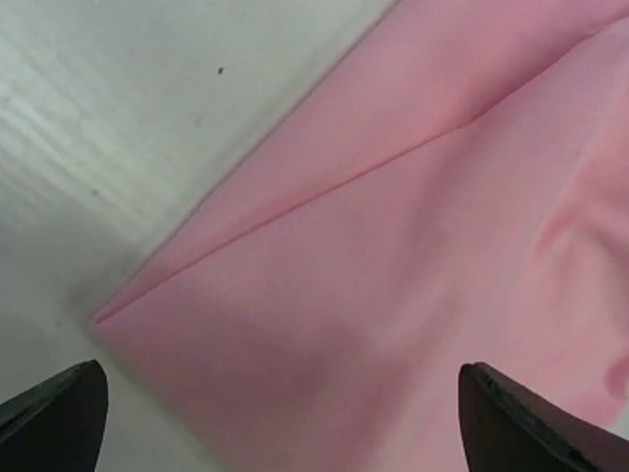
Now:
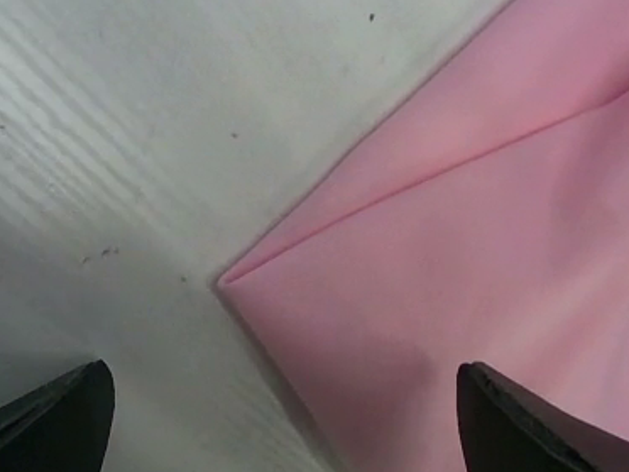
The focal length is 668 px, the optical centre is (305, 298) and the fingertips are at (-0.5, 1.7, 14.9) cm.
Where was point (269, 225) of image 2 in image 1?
[135, 269]
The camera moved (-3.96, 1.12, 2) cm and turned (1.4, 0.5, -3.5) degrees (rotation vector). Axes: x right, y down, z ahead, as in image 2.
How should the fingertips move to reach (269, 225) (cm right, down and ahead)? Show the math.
In image 1: (135, 269)
Lens distortion: small
Without the rotation = (135, 269) rotated by (-1.4, -0.5, 3.5) degrees = (131, 275)
Shift in x = 131 - 269 = -138 px
Pixels from centre = 131 - 305 = -174 px
Depth = (focal length * move right - pixels from centre * move ahead) / shift = (668 * (-3.96) - (-174) * 2) / (-138) = (-2645.28 - (-348)) / (-138) = -2297.28 / (-138) = 16.6 cm
Right of the camera = (x - centre x) * depth / focal length = (269 - 305) * 16.6 / 668 = -0.9 cm
Down from the camera = (y - centre y) * depth / focal length = (225 - 298) * 16.6 / 668 = -1.8 cm
Offset = (right, down, depth) - fingertips = (-0.9, -1.8, 16.6) - (-0.5, 1.7, 14.9) = (-0.4, -3.5, 1.7) cm
Is that point where the fingertips would close? no
